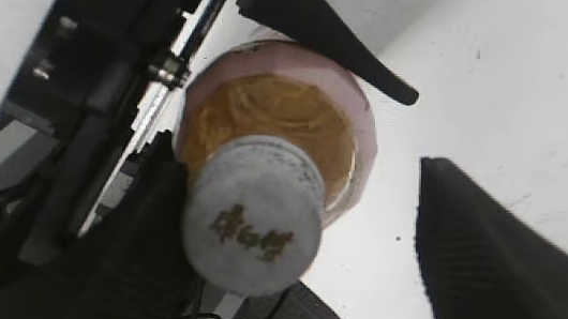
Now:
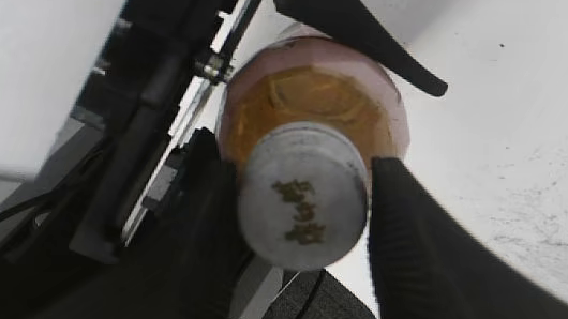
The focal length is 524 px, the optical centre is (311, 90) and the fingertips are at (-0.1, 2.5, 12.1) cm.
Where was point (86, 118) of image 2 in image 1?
[33, 122]
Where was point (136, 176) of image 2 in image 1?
[88, 183]
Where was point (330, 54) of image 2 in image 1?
[296, 60]
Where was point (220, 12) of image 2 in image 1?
[182, 11]
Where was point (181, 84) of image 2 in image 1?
[135, 87]
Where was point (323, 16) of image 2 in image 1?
[288, 20]
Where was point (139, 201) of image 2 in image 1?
[94, 209]
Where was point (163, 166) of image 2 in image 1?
[118, 173]
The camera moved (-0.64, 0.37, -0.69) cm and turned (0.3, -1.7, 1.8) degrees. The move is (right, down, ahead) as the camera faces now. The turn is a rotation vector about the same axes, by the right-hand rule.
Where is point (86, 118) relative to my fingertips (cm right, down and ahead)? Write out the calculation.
Same point in image 1: (33, 122)
Lens distortion: small
Corrected for the turn = (33, 122) rotated by (-0.3, 1.7, -1.8) degrees = (54, 133)
Disparity in x = 54 - 86 = -32 px
Pixels from centre = 54 - 311 = -257 px
Depth = (focal length * move right - pixels from centre * move ahead) / disparity = (524 * (-0.64) - (-257) * (-0.69)) / (-32) = (-335.36 - 177.33) / (-32) = -512.69 / (-32) = 16.0 cm
Right of the camera = (x - centre x) * depth / focal length = (86 - 311) * 16.0 / 524 = -6.9 cm
Down from the camera = (y - centre y) * depth / focal length = (118 - 90) * 16.0 / 524 = 0.9 cm
Offset = (right, down, depth) - fingertips = (-6.9, 0.9, 16.0) - (-0.1, 2.5, 12.1) = (-6.8, -1.6, 3.9) cm
Between the fingers? no
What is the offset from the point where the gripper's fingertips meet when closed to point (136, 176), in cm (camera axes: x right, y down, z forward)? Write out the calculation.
Same point in image 1: (88, 183)
Lens distortion: small
Corrected for the turn = (88, 183) rotated by (-0.3, 1.7, -1.8) degrees = (109, 191)
Disparity in x = 109 - 136 = -27 px
Pixels from centre = 109 - 311 = -202 px
Depth = (focal length * move right - pixels from centre * move ahead) / disparity = (524 * (-0.64) - (-202) * (-0.69)) / (-27) = (-335.36 - 139.38) / (-27) = -474.74 / (-27) = 17.6 cm
Right of the camera = (x - centre x) * depth / focal length = (136 - 311) * 17.6 / 524 = -5.9 cm
Down from the camera = (y - centre y) * depth / focal length = (176 - 90) * 17.6 / 524 = 2.9 cm
Offset = (right, down, depth) - fingertips = (-5.9, 2.9, 17.6) - (-0.1, 2.5, 12.1) = (-5.8, 0.4, 5.5) cm
Between the fingers? no
